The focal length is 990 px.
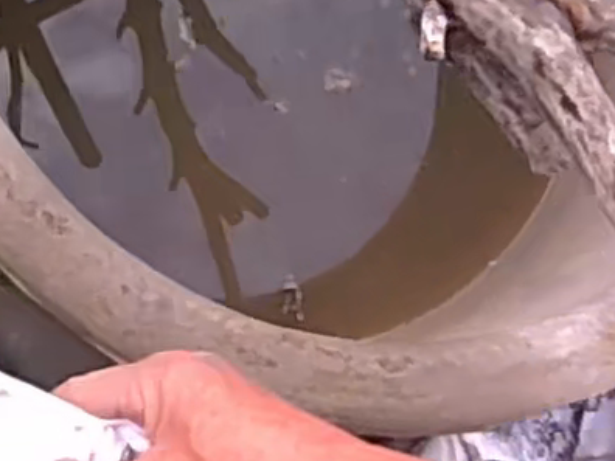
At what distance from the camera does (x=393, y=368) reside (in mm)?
729

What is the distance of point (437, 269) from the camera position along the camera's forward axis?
1453 mm

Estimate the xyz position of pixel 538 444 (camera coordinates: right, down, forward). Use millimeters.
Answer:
(260, 247, 1289)

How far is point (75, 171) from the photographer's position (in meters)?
1.687

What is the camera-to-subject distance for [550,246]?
44.16 inches

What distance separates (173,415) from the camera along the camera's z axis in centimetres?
42.7

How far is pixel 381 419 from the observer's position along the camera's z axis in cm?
72.3

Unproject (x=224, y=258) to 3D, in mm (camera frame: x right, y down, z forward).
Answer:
(-148, 44, 1700)

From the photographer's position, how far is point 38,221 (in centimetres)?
66.7

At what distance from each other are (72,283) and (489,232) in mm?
818

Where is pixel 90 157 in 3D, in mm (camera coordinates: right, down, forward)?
(-370, -123, 1645)

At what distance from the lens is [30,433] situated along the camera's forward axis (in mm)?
435

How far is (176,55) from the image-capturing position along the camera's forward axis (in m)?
1.606
